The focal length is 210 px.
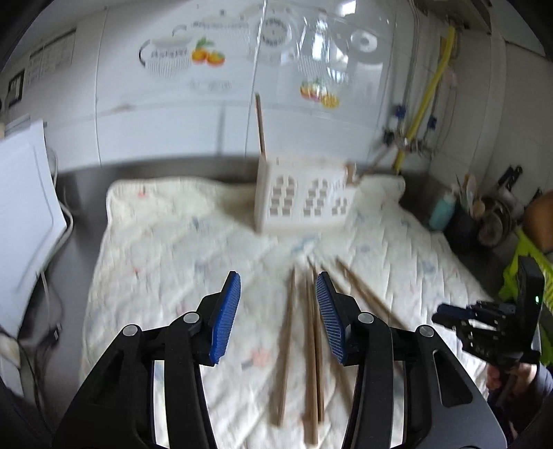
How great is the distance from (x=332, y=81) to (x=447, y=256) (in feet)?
1.662

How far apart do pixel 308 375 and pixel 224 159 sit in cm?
39.5

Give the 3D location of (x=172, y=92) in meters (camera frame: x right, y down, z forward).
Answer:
(-0.199, -0.246, 0.309)

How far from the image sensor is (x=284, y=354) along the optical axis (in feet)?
0.701

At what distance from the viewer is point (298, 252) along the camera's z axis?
0.371 m

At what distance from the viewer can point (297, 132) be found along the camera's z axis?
1.438 feet

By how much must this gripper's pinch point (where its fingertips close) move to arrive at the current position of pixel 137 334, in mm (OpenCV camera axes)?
(-51, 5, -74)

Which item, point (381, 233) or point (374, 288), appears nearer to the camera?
point (374, 288)

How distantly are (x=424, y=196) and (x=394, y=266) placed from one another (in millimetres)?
459

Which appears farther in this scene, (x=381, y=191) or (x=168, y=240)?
(x=381, y=191)

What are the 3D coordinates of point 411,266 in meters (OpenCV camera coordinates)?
(0.274, 0.090, 0.373)

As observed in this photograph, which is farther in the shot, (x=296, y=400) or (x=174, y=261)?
(x=174, y=261)

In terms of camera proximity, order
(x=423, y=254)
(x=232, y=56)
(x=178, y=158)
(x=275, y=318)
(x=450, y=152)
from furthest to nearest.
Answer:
(x=450, y=152), (x=423, y=254), (x=178, y=158), (x=232, y=56), (x=275, y=318)

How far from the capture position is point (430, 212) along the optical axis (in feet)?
2.051

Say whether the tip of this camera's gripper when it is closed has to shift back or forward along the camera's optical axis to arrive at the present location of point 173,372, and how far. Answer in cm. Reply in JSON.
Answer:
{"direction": "back", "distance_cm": 8.5}

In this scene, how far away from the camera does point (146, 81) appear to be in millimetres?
274

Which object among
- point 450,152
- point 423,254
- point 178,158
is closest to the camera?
point 178,158

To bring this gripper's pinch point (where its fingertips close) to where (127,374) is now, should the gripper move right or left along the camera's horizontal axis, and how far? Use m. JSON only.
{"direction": "left", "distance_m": 0.046}

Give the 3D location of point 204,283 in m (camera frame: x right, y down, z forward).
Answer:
(-0.106, 0.085, 0.284)

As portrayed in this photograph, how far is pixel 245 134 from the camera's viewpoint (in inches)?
16.05

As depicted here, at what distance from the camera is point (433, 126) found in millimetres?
457

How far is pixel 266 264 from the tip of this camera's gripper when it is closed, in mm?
207

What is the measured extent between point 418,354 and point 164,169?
1.478 feet

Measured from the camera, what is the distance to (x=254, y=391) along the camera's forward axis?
0.172 metres

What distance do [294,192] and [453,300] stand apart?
1.268 ft

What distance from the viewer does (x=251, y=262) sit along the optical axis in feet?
1.092

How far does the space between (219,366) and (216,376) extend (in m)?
0.012
